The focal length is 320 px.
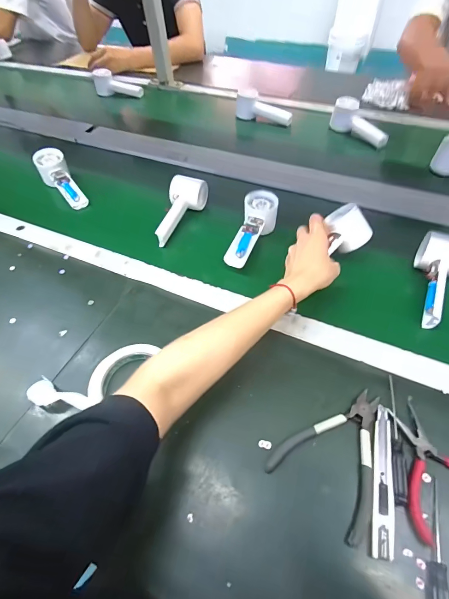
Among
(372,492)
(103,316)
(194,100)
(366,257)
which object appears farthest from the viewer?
(194,100)

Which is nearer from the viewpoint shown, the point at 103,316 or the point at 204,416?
the point at 204,416

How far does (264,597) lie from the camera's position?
283 millimetres

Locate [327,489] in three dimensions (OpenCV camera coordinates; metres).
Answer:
(0.105, 0.194, 0.326)

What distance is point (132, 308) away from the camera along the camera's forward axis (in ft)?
1.587

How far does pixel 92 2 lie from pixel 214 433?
1481 millimetres

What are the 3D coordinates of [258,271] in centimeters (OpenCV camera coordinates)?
(6.4, -5.2, 59.2)

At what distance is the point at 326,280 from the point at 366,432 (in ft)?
0.616

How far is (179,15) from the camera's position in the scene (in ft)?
3.517

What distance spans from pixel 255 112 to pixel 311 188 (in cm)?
31.1

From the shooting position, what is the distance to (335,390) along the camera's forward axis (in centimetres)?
38.8

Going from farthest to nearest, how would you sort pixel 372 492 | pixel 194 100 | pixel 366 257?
pixel 194 100 → pixel 366 257 → pixel 372 492

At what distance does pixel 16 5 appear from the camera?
1166mm

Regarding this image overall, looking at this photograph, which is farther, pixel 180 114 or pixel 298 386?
pixel 180 114

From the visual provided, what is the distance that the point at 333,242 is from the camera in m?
0.486

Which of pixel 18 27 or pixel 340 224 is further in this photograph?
pixel 18 27

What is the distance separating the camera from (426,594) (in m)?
0.276

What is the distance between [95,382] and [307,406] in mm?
258

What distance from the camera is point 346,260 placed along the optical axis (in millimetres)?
543

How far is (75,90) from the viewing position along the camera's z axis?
1446 mm

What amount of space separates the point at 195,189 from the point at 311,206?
23.9cm

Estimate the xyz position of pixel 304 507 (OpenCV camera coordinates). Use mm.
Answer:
(80, 207, 319)

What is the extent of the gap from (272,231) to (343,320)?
0.206 m
